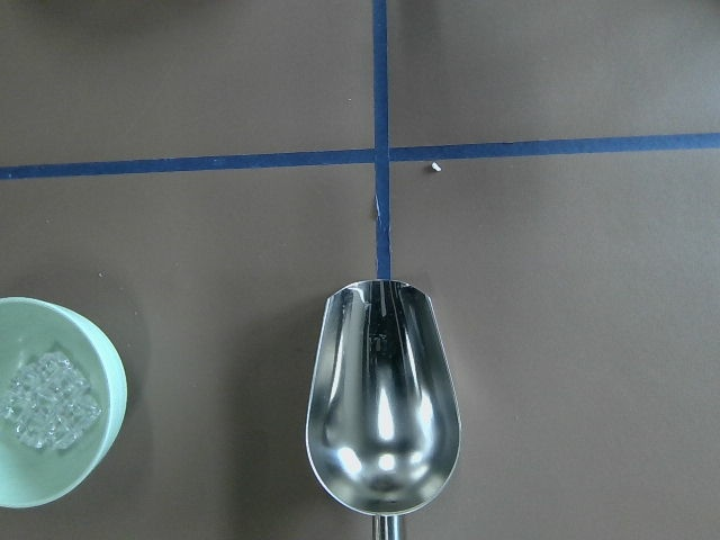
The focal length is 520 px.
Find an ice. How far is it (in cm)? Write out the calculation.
Pixel: (48, 404)
Edges: (19, 370), (77, 438)
Size in the image = √((77 - 19)² + (438 - 370)²) = 89 px
Actual size ≈ 6.7 cm
Distance = focal length · actual size / size in the image = 520 · 6.7 / 89 = 39.1 cm
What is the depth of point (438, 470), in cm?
32.8
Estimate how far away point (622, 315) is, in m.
0.35
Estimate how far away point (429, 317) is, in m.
0.36
